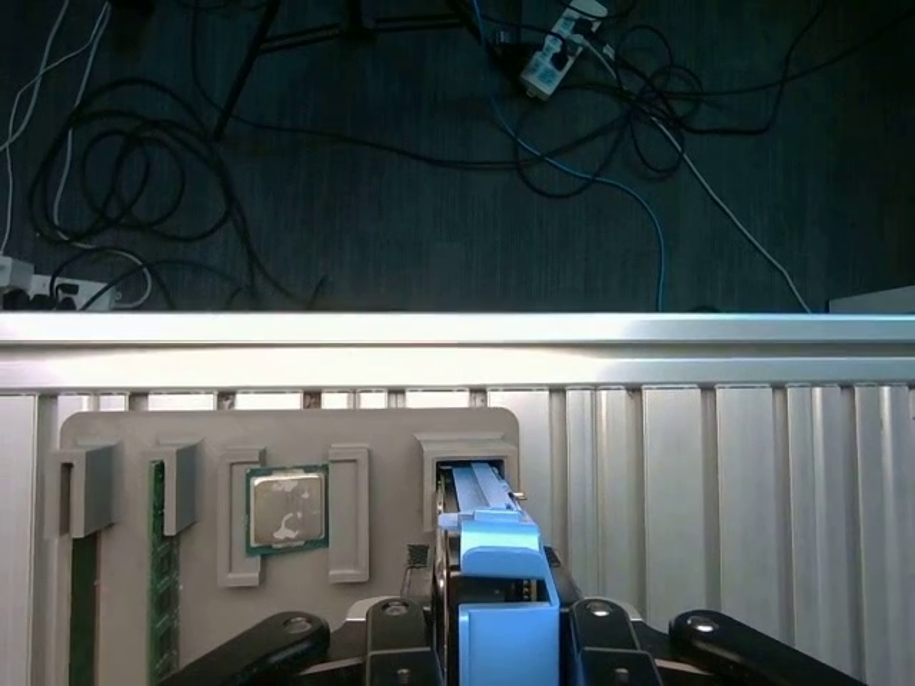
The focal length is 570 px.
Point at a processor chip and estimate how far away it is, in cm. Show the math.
Location: (288, 506)
Endpoints: (286, 468), (286, 550)
Size in pixels = 550 - 468 = 82 px
Real size ≈ 3.7 cm
Depth = focal length · real size / size in pixels = 570 · 3.7 / 82 = 25.7 cm
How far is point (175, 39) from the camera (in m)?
1.092
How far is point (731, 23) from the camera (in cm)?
119.8
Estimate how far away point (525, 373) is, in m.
0.284
